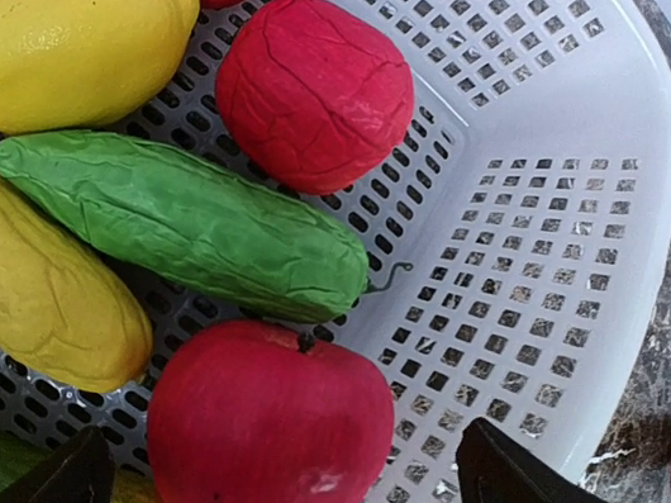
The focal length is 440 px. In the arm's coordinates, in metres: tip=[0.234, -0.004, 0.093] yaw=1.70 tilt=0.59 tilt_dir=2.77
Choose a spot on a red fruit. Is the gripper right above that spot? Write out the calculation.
Red fruit: pixel (271, 432)
Where the gripper would land: (284, 449)
Error right in the image: about -0.003 m
Error up in the image: about 0.003 m
Image right, in the arm's axes = (cos(yaw), sin(yaw)) = (cos(1.70), sin(1.70)) = (-0.129, 0.992)
Image up, in the arm's axes = (-sin(yaw), cos(yaw)) = (-0.992, -0.129)
Move = error right * image right + error up * image up = -0.003 * (-0.129, 0.992) + 0.003 * (-0.992, -0.129) = (-0.003, -0.003) m
New position = tip + move = (0.234, -0.004) + (-0.003, -0.003) = (0.231, -0.007) m
Distance to move = sqrt((-0.003)^2 + (-0.003)^2) = 0.004 m
Lined up (within 0.02 m)? 0.004 < 0.02, so yes
